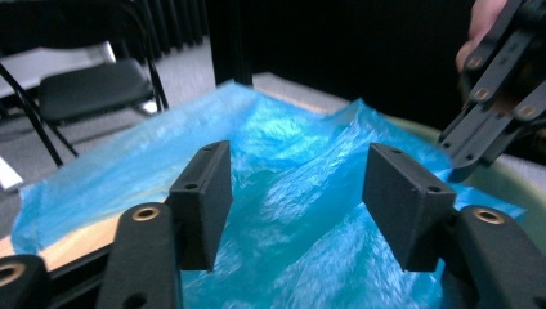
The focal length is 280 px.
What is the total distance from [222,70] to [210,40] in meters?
0.17

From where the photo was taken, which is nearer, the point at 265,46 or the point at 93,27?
the point at 93,27

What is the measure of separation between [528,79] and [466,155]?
5.7 centimetres

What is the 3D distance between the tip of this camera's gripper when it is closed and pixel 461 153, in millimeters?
91

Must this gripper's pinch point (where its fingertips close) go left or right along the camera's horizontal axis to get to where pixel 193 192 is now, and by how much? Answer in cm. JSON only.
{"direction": "left", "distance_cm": 3.0}

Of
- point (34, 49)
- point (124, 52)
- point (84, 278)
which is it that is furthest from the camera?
point (124, 52)

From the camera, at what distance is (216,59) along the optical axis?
155.6cm

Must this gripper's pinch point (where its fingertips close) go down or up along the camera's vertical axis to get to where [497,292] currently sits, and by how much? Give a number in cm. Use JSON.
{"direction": "down", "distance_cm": 1.6}

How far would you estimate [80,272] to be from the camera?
62mm

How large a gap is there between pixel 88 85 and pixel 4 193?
2.177 ft

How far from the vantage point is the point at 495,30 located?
0.15 meters

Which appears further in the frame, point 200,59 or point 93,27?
point 200,59

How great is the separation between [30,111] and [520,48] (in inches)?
47.02

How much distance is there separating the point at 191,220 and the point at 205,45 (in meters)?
2.74

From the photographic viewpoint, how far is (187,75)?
2099mm

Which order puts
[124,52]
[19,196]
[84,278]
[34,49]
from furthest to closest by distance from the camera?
1. [124,52]
2. [19,196]
3. [34,49]
4. [84,278]

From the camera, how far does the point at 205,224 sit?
0.08 m

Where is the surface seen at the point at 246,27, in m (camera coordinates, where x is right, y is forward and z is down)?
(-0.134, 1.410, -0.643)

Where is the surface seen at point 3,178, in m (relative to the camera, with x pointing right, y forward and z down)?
(-1.202, 1.238, 0.105)

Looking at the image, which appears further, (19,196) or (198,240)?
(19,196)

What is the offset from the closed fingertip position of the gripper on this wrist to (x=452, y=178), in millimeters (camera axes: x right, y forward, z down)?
(84, 31, 5)

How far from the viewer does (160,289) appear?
4.8cm

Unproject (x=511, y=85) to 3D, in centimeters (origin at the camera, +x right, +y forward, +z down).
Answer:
(13.0, 15.1, -3.8)

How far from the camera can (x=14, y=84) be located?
858mm

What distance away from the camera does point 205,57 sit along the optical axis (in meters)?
2.35

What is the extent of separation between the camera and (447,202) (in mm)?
71

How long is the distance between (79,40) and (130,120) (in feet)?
2.60
